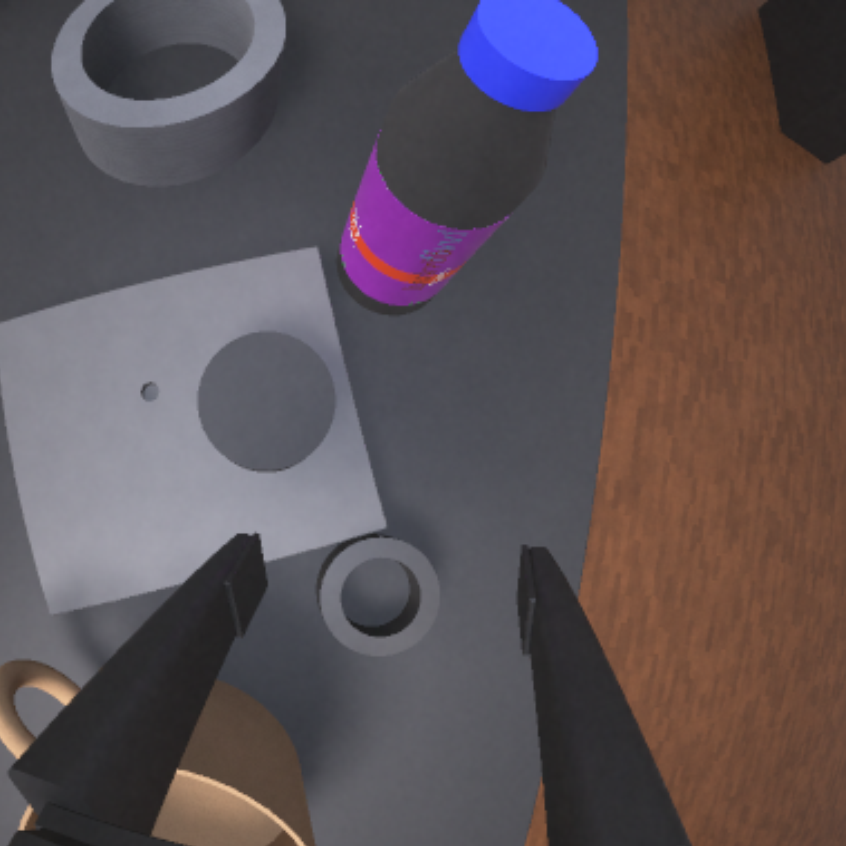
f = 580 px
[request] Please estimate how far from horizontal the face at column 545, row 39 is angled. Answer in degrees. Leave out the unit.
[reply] 0
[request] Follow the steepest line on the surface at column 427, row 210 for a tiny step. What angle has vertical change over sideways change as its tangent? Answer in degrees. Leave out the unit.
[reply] 90
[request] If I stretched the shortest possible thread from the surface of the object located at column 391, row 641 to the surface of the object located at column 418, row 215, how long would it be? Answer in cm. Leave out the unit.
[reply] 9.4
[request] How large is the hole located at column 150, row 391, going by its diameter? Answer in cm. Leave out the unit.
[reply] 0.8
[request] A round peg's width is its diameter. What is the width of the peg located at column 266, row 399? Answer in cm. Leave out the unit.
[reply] 4.9
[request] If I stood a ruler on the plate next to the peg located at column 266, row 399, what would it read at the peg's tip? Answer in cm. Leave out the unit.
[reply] 2.4
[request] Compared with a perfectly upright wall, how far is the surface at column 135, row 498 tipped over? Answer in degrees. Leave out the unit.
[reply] 90
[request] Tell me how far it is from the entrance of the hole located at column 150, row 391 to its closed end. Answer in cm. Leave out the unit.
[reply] 0.6
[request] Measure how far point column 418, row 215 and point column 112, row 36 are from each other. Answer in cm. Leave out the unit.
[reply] 19.2
